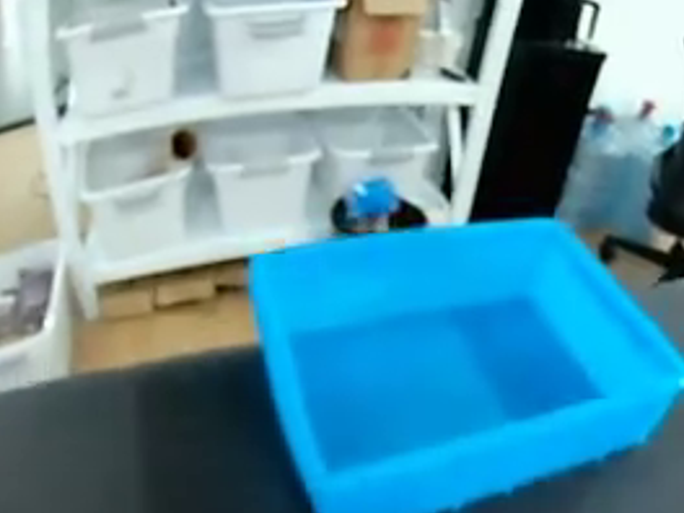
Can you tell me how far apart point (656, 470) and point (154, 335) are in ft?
4.465

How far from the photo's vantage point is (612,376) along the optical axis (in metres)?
0.327

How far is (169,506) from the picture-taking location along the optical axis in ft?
0.909

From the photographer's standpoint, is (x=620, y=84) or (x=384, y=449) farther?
(x=620, y=84)

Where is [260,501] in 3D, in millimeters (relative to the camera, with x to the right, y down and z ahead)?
(-51, 130, 281)

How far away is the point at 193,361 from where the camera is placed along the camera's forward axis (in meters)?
0.369

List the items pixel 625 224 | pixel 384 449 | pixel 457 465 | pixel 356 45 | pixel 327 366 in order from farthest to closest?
pixel 625 224
pixel 356 45
pixel 327 366
pixel 384 449
pixel 457 465

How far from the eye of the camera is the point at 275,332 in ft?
0.945

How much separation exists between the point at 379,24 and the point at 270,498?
1176 millimetres

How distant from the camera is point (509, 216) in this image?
6.011ft

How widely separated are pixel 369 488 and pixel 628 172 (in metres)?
1.909

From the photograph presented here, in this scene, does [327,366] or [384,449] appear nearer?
[384,449]

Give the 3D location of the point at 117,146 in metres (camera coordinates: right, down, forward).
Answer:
(-0.647, -0.327, 1.443)

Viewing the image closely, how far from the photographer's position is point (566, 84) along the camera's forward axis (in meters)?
1.530

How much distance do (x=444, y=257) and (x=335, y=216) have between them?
103.6 centimetres

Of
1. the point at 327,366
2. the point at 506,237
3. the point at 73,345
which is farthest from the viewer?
the point at 73,345

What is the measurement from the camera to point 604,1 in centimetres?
176.1

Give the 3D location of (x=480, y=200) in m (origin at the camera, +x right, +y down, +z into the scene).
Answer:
(0.449, -0.189, 1.770)

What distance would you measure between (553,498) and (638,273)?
170.0 centimetres

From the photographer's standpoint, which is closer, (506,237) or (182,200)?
(506,237)

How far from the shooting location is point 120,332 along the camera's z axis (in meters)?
1.448

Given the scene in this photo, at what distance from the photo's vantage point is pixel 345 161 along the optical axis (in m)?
1.439

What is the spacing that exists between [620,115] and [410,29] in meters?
1.180
